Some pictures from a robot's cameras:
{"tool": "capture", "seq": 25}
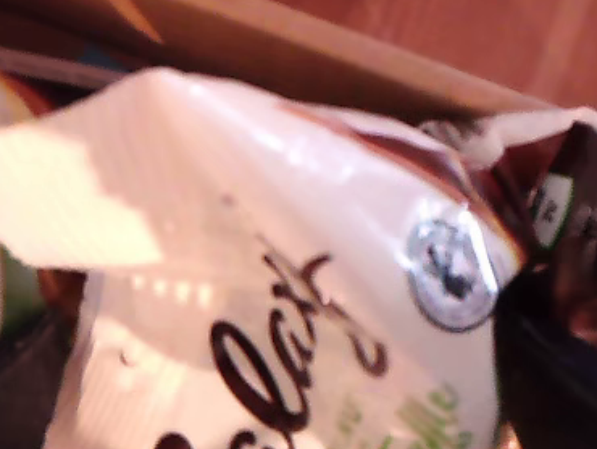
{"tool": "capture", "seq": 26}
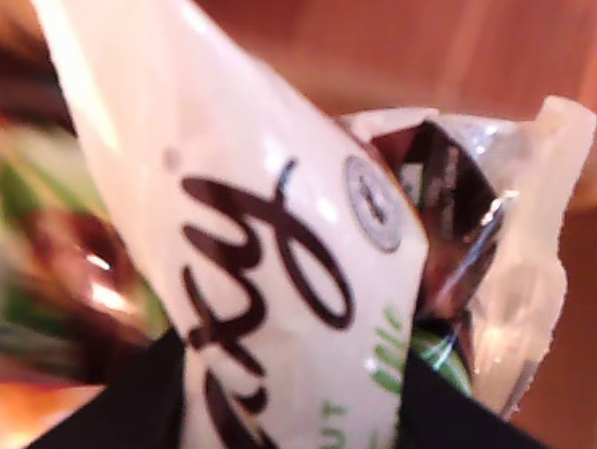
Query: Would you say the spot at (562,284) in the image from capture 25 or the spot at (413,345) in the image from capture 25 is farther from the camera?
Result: The spot at (562,284) in the image from capture 25
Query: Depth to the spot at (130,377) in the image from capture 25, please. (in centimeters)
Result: 12.3 centimetres
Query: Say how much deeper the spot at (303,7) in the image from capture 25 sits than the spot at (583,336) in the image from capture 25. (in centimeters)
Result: 7.0 centimetres
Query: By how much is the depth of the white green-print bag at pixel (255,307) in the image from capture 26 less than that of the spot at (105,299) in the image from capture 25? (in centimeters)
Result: 4.0 centimetres
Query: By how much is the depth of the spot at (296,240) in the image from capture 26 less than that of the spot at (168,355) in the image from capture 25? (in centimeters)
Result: 3.5 centimetres
